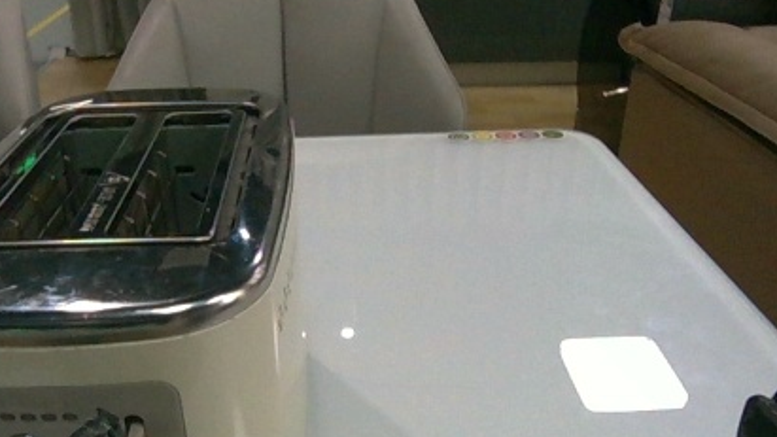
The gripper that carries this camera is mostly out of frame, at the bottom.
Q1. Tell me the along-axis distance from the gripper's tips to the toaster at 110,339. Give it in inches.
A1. Roughly 5.1 in

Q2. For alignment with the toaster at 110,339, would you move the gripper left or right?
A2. Left

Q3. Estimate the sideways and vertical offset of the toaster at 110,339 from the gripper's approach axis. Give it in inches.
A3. Left by 3.3 in and down by 3.2 in

